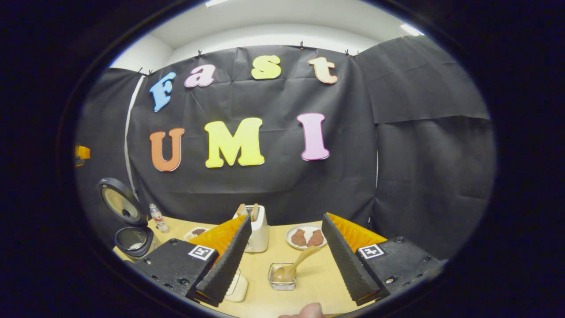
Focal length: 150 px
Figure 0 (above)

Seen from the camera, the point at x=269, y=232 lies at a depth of sixty-two centimetres.
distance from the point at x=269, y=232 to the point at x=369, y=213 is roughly eighty centimetres
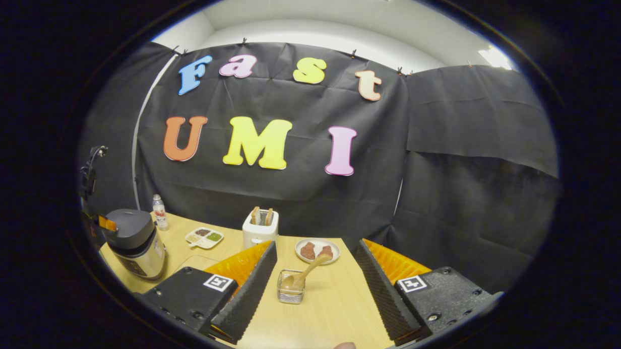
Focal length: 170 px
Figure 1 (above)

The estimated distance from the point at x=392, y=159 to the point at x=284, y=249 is ninety centimetres.
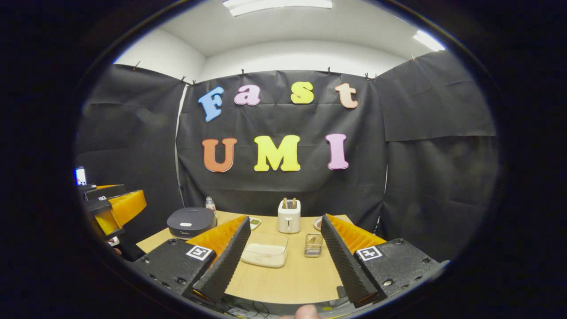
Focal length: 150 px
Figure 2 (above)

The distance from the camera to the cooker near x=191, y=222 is forty-five centimetres.
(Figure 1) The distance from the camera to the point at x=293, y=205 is ninety centimetres.
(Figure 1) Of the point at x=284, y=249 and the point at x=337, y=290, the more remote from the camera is the point at x=284, y=249.
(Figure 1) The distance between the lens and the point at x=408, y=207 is ninety-two centimetres.
